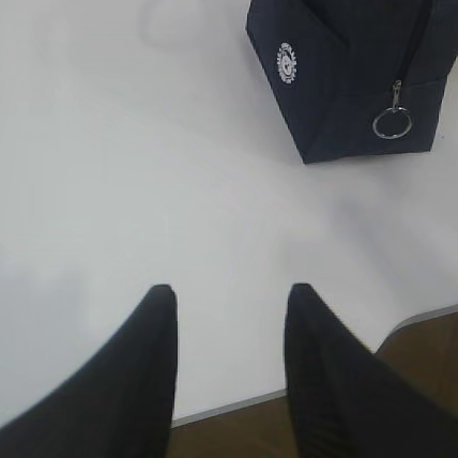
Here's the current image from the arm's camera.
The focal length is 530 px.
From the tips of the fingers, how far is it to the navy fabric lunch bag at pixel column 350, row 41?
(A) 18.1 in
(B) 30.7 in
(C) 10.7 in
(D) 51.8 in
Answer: (C)
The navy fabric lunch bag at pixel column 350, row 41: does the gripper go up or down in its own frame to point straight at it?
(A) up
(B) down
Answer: (A)
